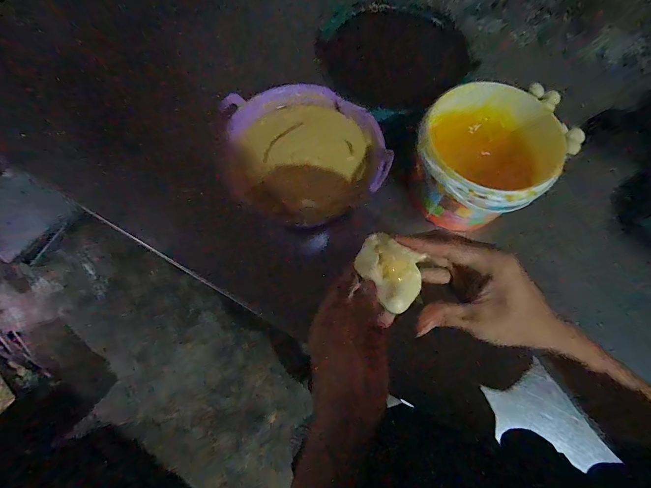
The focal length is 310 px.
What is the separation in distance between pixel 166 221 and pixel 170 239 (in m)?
0.029

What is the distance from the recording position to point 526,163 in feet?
1.732

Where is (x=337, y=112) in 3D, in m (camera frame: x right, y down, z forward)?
(0.023, -0.255, 0.599)

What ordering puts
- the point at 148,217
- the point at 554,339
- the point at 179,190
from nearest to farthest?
the point at 554,339
the point at 148,217
the point at 179,190

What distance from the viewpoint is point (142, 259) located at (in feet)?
1.378

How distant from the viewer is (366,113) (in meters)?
0.576

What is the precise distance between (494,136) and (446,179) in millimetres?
174

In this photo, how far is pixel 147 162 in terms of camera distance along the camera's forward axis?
454 mm

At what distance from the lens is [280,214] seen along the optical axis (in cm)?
56.4

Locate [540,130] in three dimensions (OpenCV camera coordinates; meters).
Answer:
(0.357, -0.188, 0.512)

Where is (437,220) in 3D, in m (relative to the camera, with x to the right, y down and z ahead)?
(0.218, -0.046, 0.600)

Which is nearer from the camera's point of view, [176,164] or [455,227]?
[176,164]

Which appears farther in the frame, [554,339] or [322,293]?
[322,293]

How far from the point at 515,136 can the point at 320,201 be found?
14.18 inches

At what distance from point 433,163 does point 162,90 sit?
435 millimetres

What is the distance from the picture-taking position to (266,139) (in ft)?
1.930

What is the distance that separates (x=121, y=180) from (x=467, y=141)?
1.948 feet

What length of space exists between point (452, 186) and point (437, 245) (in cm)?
25.8

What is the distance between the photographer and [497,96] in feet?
1.821

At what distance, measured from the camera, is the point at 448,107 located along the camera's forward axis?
0.611 m

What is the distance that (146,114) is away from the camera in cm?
45.6

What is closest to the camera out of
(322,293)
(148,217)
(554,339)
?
(554,339)

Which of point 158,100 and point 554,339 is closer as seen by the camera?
point 554,339
